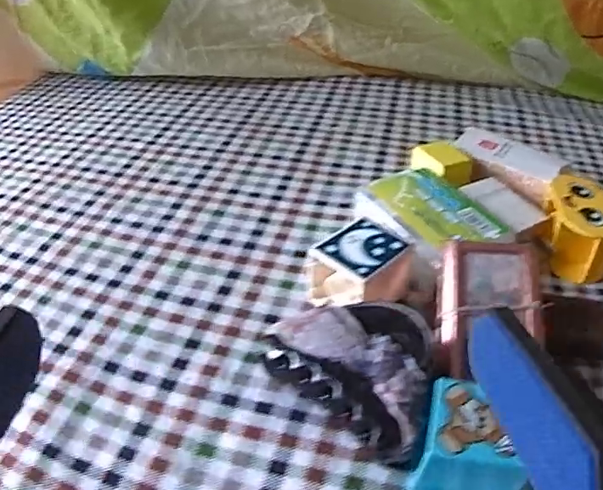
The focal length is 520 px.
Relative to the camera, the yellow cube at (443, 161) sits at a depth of 0.288 metres.
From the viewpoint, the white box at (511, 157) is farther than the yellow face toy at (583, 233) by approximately 0.070 metres.
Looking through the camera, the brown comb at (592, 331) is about 0.207 metres away.
